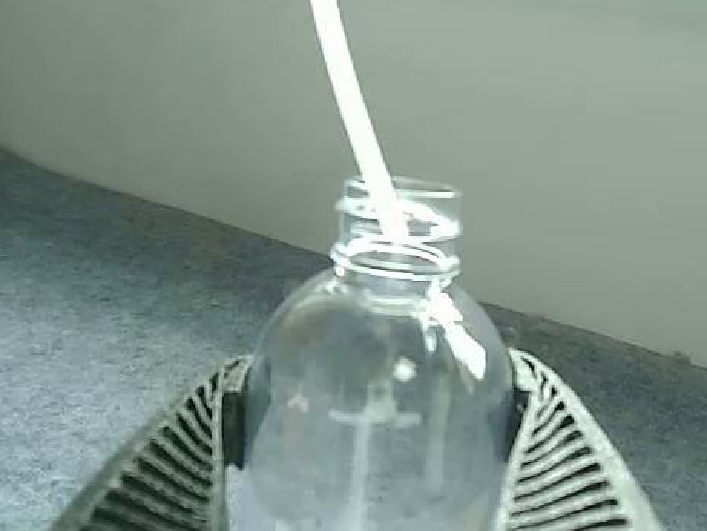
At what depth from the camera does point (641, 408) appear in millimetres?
401

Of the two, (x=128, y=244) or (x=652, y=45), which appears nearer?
(x=652, y=45)

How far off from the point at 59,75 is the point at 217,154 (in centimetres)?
18.4

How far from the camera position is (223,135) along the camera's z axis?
1.897 ft

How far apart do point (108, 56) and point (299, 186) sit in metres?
0.214

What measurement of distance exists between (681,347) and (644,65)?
187 mm

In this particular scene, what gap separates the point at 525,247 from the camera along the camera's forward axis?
48.6cm

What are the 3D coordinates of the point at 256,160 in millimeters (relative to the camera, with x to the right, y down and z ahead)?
(-80, -87, 570)

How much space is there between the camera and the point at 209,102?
22.57 inches

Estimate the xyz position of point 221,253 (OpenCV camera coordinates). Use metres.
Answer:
(-0.103, -0.009, 0.545)

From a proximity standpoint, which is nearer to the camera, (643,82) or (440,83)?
(643,82)

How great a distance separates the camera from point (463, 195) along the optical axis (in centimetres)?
49.6

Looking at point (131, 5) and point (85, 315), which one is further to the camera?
point (131, 5)

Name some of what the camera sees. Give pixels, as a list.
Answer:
- open bottle (379, 390)

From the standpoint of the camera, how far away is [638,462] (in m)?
0.357

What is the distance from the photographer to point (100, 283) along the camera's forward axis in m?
0.484

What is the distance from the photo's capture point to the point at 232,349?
42.2cm

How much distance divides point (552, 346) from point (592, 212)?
3.66 inches
